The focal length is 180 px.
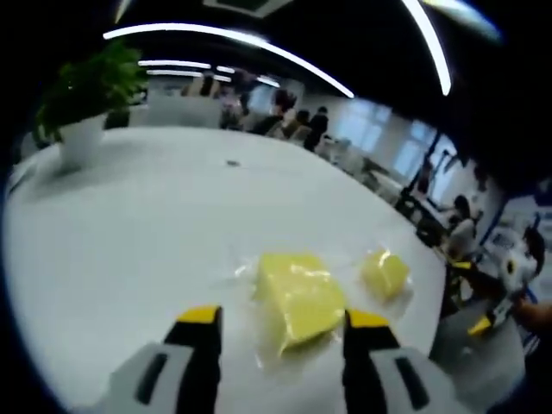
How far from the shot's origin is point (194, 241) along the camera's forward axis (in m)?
0.204

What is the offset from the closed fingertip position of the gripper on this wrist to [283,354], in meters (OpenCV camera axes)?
(0.002, 0.067, 0.009)

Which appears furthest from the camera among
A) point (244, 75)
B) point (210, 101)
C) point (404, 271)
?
point (244, 75)

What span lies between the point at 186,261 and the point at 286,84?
6.250 metres

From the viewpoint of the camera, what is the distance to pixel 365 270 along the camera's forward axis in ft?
0.841

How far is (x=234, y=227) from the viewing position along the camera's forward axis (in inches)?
10.02

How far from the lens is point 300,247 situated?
0.885 feet

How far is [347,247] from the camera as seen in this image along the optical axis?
319 mm

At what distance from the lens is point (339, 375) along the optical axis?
0.126m

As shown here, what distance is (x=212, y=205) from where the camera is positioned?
278 mm

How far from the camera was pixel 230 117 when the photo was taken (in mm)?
2376

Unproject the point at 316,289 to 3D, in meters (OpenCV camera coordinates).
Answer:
(0.030, 0.060, 0.160)

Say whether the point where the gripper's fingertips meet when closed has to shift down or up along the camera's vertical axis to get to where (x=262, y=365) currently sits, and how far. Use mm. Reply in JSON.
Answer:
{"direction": "down", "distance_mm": 69}

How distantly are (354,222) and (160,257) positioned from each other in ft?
1.332

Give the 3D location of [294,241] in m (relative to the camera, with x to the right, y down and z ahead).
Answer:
(0.017, 0.024, 0.278)

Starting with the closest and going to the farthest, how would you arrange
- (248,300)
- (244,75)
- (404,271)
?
(248,300) → (404,271) → (244,75)

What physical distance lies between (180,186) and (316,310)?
299mm

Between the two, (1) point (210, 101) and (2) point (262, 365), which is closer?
(2) point (262, 365)

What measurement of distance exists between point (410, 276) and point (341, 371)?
0.967 feet

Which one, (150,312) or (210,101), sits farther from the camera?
(210,101)

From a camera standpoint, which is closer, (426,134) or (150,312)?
(150,312)

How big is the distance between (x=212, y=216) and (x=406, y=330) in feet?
1.128

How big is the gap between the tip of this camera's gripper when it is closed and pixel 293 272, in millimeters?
46

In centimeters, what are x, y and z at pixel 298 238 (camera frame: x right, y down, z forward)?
(2.4, 2.1, 28.9)

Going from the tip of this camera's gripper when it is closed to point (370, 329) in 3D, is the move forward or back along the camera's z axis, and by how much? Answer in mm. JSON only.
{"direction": "back", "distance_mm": 49}

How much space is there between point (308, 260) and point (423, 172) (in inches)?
35.71

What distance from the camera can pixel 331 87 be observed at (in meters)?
4.257
